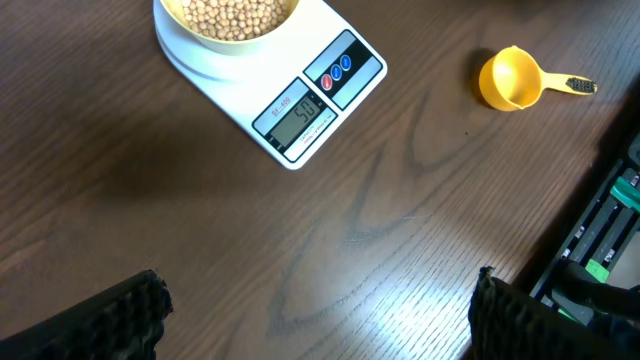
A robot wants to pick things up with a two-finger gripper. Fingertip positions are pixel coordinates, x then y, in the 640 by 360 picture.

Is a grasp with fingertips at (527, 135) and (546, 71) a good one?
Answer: No

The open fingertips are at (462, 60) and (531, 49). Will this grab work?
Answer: No

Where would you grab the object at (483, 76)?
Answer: [[482, 54], [524, 119]]

